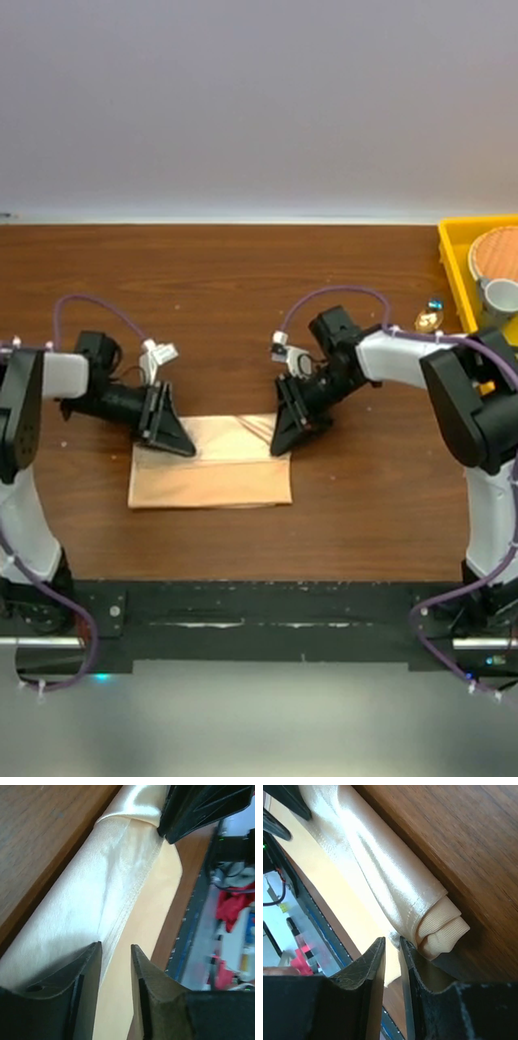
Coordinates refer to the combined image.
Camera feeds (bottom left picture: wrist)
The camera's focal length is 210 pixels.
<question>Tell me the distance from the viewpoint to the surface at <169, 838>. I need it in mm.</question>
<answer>About 203mm.</answer>
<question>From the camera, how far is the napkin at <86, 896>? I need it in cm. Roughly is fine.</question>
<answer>About 13cm.</answer>
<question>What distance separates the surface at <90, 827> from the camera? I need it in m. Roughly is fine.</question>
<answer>About 0.13m.</answer>
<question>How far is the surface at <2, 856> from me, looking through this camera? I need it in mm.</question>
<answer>About 88mm.</answer>
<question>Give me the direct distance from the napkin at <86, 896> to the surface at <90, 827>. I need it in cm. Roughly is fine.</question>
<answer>About 4cm.</answer>
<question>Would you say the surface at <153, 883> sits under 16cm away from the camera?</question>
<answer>Nope.</answer>
